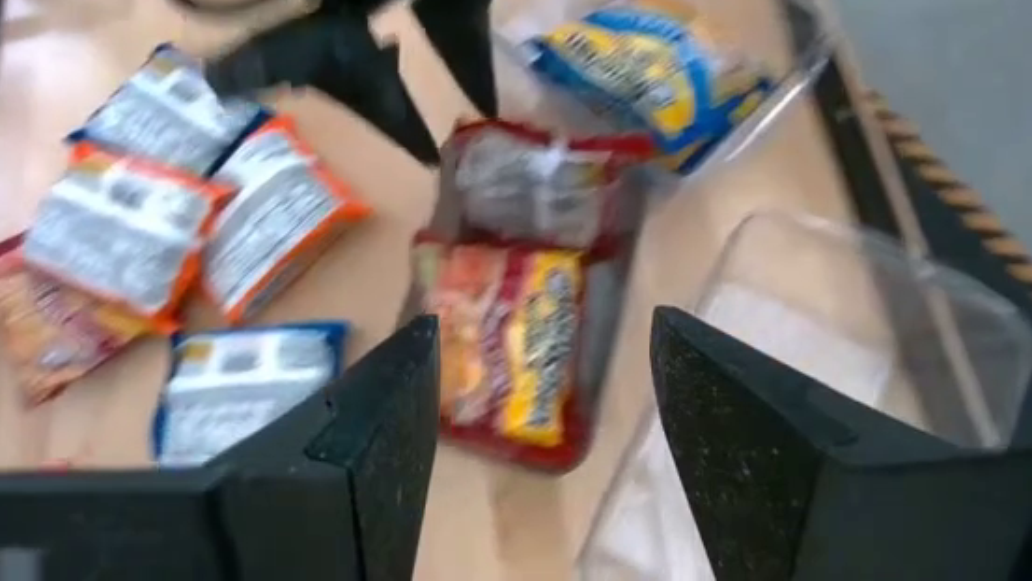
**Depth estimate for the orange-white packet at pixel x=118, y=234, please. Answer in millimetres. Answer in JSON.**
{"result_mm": 429}

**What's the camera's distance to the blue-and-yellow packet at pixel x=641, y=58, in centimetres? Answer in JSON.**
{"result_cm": 39.9}

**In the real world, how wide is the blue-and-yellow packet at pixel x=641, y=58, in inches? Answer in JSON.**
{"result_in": 5.1}

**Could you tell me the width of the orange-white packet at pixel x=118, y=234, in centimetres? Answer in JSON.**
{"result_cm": 12.4}

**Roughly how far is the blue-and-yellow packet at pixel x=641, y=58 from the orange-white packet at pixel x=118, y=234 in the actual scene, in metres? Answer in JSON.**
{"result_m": 0.382}

